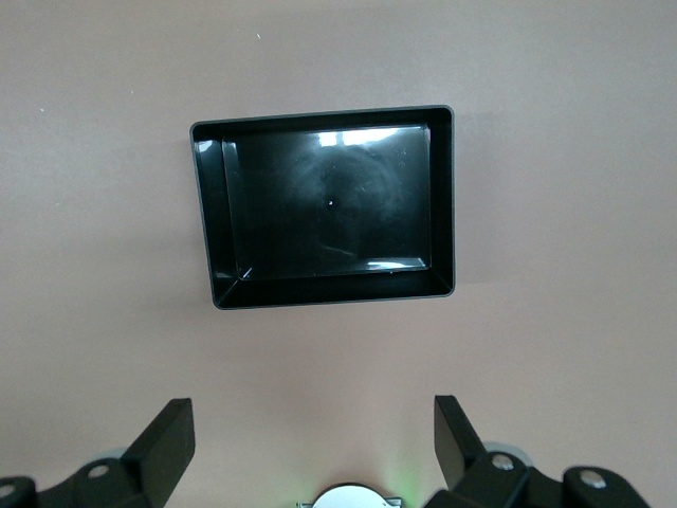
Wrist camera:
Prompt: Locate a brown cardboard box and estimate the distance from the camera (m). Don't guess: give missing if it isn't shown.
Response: missing

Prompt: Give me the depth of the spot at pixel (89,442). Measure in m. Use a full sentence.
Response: The picture puts the spot at pixel (89,442) at a depth of 0.711 m.

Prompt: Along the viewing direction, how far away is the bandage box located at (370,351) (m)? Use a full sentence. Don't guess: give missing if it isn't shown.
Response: missing

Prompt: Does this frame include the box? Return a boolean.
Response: True

